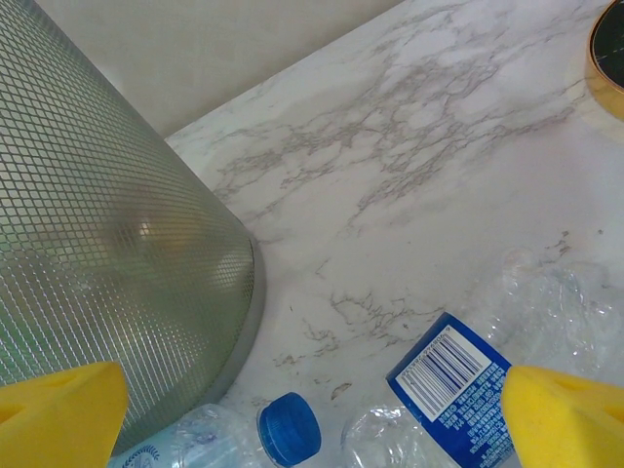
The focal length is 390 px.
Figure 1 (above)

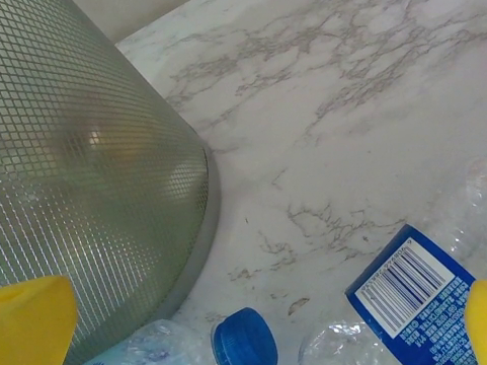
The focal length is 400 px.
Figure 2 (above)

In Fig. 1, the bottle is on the left.
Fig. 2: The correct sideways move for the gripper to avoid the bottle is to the right.
